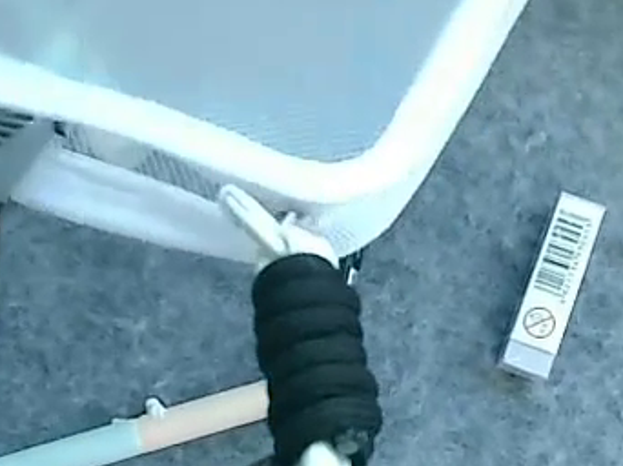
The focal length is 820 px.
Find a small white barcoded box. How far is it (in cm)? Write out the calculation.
Pixel: (551, 290)
Edges: (522, 373), (585, 198)
Size in pixels = sqrt((585 - 522)**2 + (373 - 198)**2) = 186 px
Physical size ~ 6.1 cm
Depth = focal length * physical size / size in pixels = 820 * 6.1 / 186 = 26.9 cm
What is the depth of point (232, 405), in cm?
26.4
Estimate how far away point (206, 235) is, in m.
0.186
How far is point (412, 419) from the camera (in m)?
0.274
